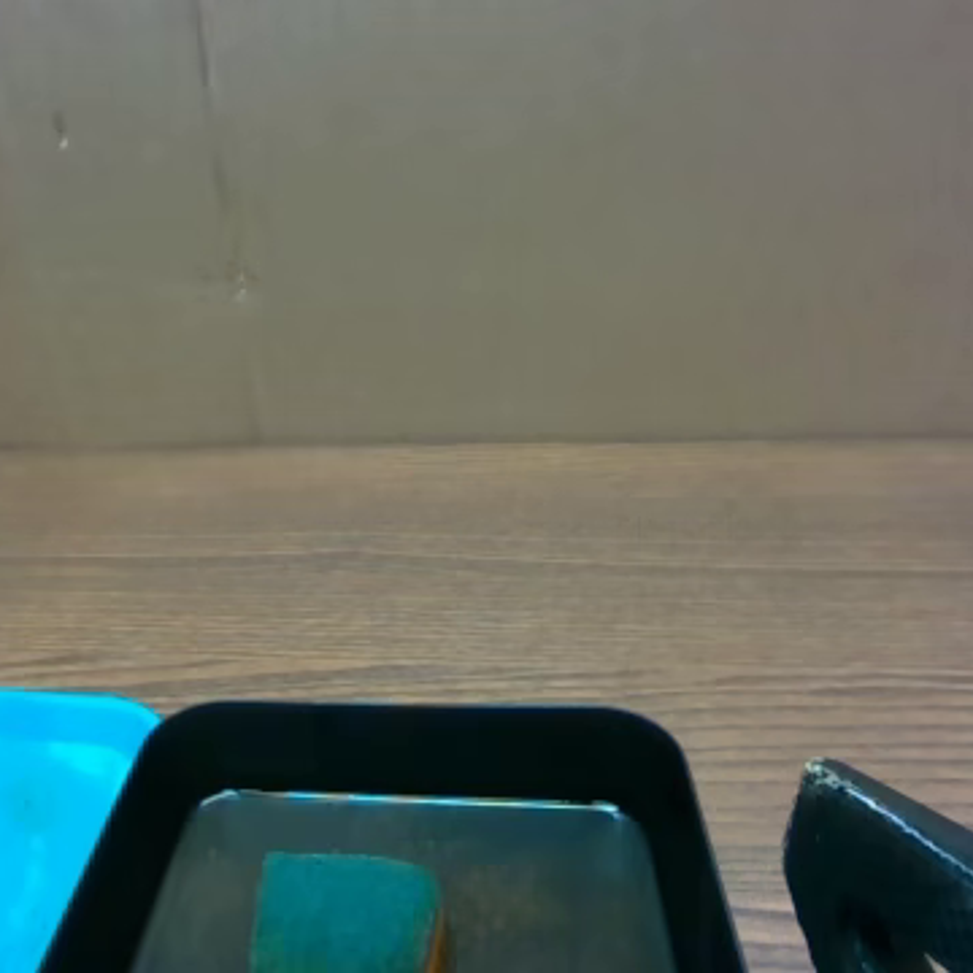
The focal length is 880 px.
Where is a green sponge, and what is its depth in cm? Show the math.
Location: (350, 906)
Endpoints: (258, 913), (441, 913)
Size in pixels = 441 − 258 = 183 px
Actual size ≈ 5.4 cm
Depth = focal length × actual size ÷ size in pixels = 880 × 5.4 ÷ 183 = 26.0 cm
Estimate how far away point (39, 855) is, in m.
0.319
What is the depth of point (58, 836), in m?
0.326
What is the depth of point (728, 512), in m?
0.517
